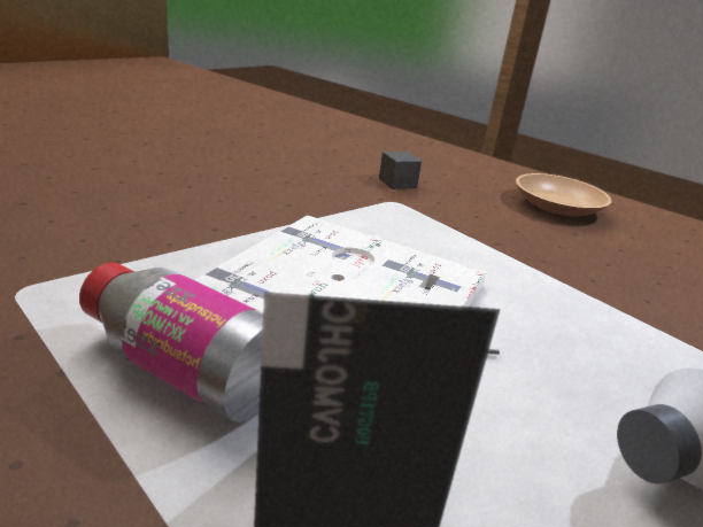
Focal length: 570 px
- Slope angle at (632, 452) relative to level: 90 degrees
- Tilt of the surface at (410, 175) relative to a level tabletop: 90 degrees
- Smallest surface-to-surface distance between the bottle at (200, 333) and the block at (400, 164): 11 inches
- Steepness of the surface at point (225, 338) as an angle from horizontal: 31 degrees
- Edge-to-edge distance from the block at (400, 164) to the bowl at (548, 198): 4 inches
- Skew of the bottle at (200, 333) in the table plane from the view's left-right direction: 32 degrees
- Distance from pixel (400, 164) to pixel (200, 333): 13 inches
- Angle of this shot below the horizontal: 27 degrees
